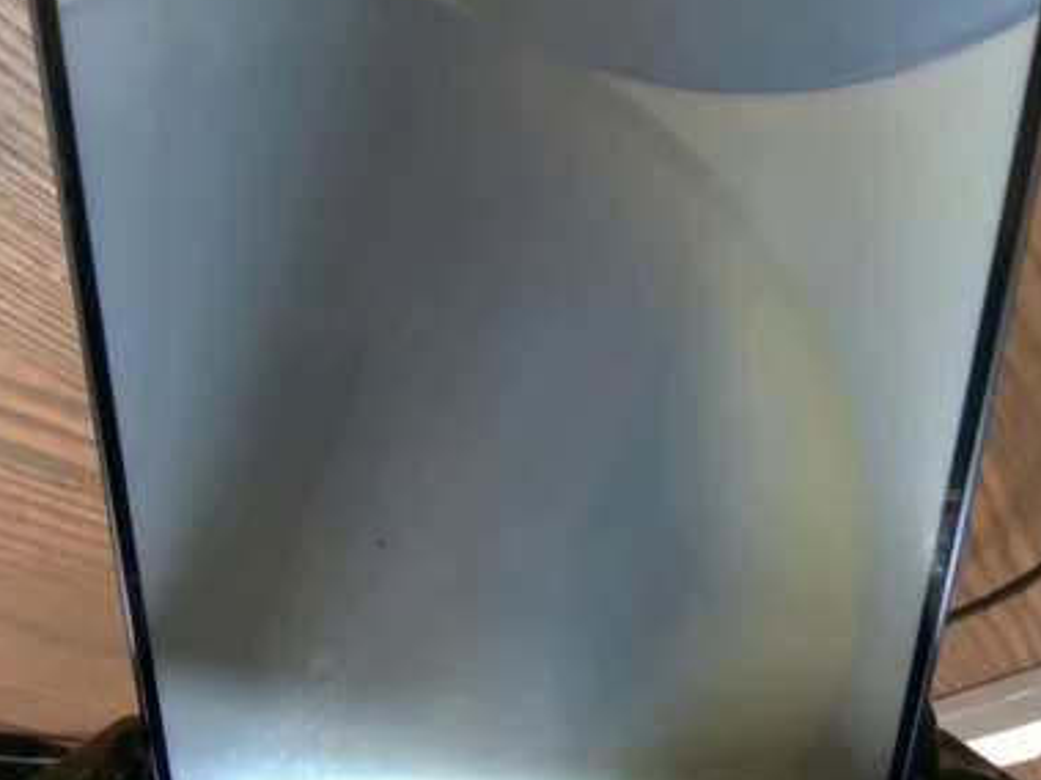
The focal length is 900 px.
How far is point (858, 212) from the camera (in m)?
0.067
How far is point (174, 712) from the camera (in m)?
0.085
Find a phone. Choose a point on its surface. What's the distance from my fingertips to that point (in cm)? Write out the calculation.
Where the fingertips would meet: pixel (537, 768), depth ≈ 9.5 cm
Phone: pixel (547, 226), depth ≈ 6.9 cm
Ahead = object depth - fingertip depth = 6.9 - 9.5 = -2.6 cm
Right of the fingertips ≈ 0.1 cm
Down from the fingertips ≈ -5.1 cm
Straight-line distance = √(ahead² + right² + down²) = √((-2.6)² + 0.1² + (-5.1)²) = 5.7 cm
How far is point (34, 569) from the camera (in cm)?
26.1
